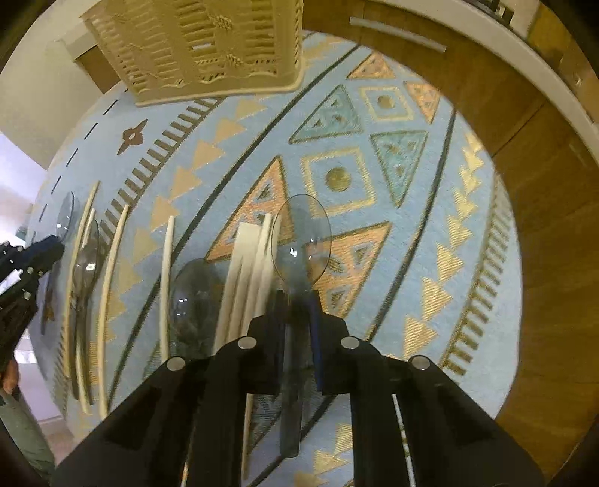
Question: how far away is the spoon at pixel (195, 299) from the camera in this shot
I need it in centimetres.
Answer: about 13.1 centimeters

Question: Tell me the distance from the viewpoint to the chopsticks at pixel (245, 273). I need it in centimetres.
Answer: about 13.5 centimeters

